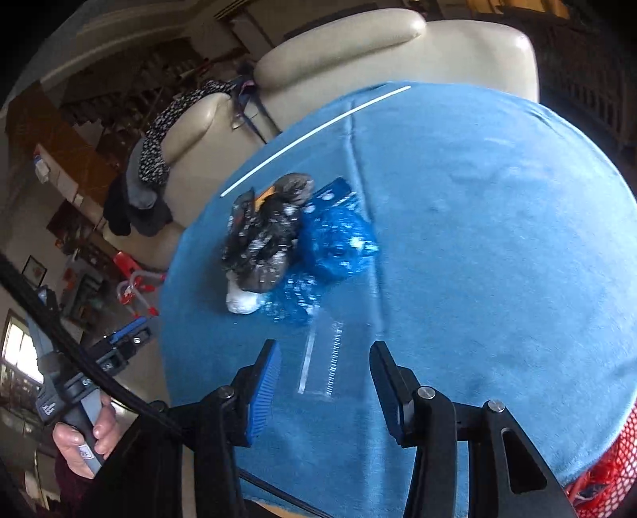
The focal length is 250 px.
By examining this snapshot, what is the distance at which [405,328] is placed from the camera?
19.4 cm

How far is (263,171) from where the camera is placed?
0.502 m

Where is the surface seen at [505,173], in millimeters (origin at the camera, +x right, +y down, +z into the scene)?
(226, -131, 217)

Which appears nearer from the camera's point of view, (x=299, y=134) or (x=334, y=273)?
(x=334, y=273)

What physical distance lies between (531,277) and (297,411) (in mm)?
241

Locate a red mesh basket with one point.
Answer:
(609, 462)

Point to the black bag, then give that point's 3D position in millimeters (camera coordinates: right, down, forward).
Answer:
(265, 243), at (-51, -32, 211)

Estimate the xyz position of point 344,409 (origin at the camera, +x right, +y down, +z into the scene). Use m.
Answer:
(0.018, 0.105, 0.180)

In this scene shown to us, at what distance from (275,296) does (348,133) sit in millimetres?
377

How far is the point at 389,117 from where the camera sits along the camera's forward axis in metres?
0.403

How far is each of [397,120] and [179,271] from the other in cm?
53.0

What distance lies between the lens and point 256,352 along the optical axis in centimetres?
24.9

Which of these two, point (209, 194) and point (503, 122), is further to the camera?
point (209, 194)

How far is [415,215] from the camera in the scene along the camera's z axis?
0.250m

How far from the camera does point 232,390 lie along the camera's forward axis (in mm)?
78

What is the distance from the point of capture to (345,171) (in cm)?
35.3

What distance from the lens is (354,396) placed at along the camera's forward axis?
0.598 ft

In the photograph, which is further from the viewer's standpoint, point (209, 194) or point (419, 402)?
point (209, 194)

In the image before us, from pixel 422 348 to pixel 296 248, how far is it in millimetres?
141
